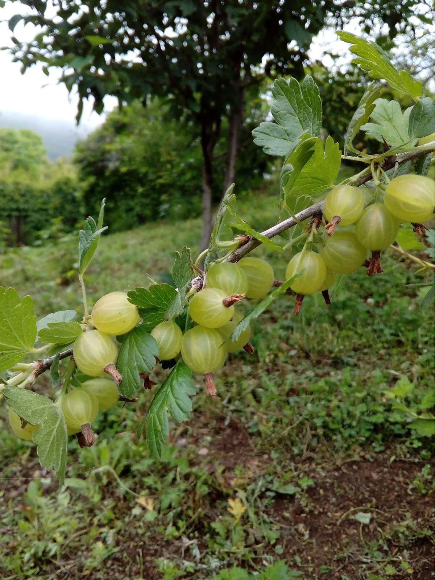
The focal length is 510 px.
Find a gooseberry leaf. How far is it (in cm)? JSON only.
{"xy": [166, 404], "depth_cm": 21.6}
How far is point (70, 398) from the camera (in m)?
0.229
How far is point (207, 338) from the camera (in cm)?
22.7
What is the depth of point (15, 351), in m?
0.221
